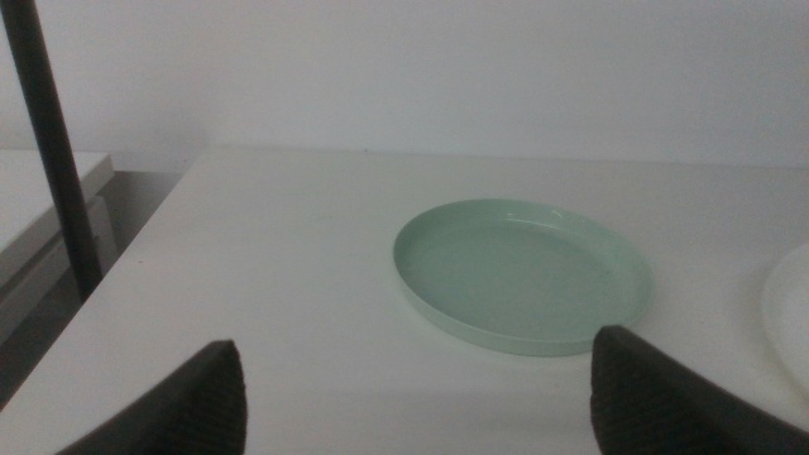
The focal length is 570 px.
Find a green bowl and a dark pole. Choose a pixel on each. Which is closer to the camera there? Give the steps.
Green bowl: pixel (523, 273), depth ~ 42.9 cm
Dark pole: pixel (53, 139), depth ~ 37.0 cm
Depths: 37.0 < 42.9
Closer: dark pole
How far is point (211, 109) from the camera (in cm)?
60.2
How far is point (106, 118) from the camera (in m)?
0.608
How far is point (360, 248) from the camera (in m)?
0.452
